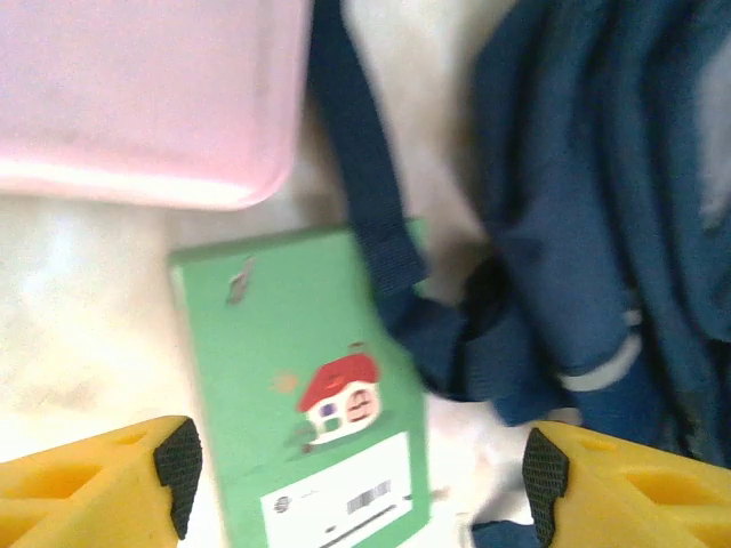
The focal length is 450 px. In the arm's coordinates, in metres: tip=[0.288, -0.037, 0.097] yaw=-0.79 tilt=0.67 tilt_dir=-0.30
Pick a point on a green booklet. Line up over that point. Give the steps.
Green booklet: at (286, 376)
Where the gripper would land: (248, 357)
Error right in the image ~ 0.013 m
Error up in the image ~ -0.009 m
Image right, in the arm's axes = (cos(yaw), sin(yaw)) = (cos(-0.79), sin(-0.79)) = (0.704, -0.710)
Image up, in the arm's axes = (-sin(yaw), cos(yaw)) = (0.710, 0.704)
Move = error right * image right + error up * image up = 0.013 * (0.704, -0.710) + (-0.009) * (0.710, 0.704) = (0.003, -0.016) m
Goal = tip + move = (0.288, -0.037) + (0.003, -0.016) = (0.291, -0.053) m
Length of the move = sqrt(0.003**2 + (-0.016)**2) = 0.016 m
Lined up already (within 0.02 m)? 0.016 < 0.02, so yes
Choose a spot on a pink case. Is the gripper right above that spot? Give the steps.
Pink case: at (137, 93)
Where the gripper would land: (248, 357)
Error right in the image ~ -0.030 m
Error up in the image ~ 0.075 m
Image right, in the arm's axes = (cos(yaw), sin(yaw)) = (cos(-0.79), sin(-0.79)) = (0.704, -0.710)
Image up, in the arm's axes = (-sin(yaw), cos(yaw)) = (0.710, 0.704)
Move = error right * image right + error up * image up = -0.030 * (0.704, -0.710) + 0.075 * (0.710, 0.704) = (0.032, 0.074) m
Goal = tip + move = (0.288, -0.037) + (0.032, 0.074) = (0.320, 0.037) m
Length of the move = sqrt(0.032**2 + 0.074**2) = 0.081 m
Lined up (within 0.02 m)? 0.081 >= 0.02, so no
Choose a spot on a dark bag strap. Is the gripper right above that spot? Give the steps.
Dark bag strap: at (361, 194)
Where the gripper would land: (248, 357)
Error right in the image ~ 0.041 m
Error up in the image ~ 0.053 m
Image right, in the arm's axes = (cos(yaw), sin(yaw)) = (cos(-0.79), sin(-0.79)) = (0.704, -0.710)
Image up, in the arm's axes = (-sin(yaw), cos(yaw)) = (0.710, 0.704)
Move = error right * image right + error up * image up = 0.041 * (0.704, -0.710) + 0.053 * (0.710, 0.704) = (0.066, 0.008) m
Goal = tip + move = (0.288, -0.037) + (0.066, 0.008) = (0.354, -0.029) m
Length of the move = sqrt(0.066**2 + 0.008**2) = 0.066 m
Lined up (within 0.02 m)? 0.066 >= 0.02, so no
